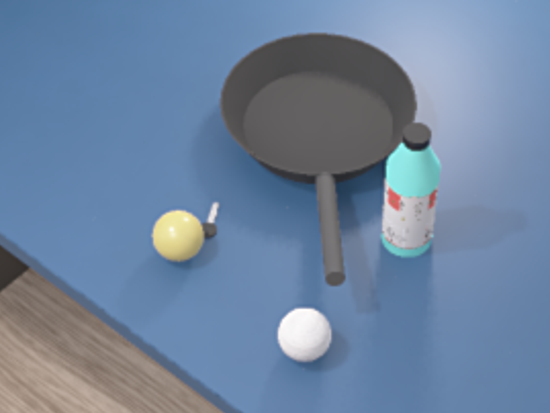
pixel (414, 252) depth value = 4.7 feet
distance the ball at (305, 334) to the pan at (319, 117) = 1.2 feet
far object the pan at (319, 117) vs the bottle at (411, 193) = the pan
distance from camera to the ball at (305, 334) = 4.3 feet
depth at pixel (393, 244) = 4.7 feet
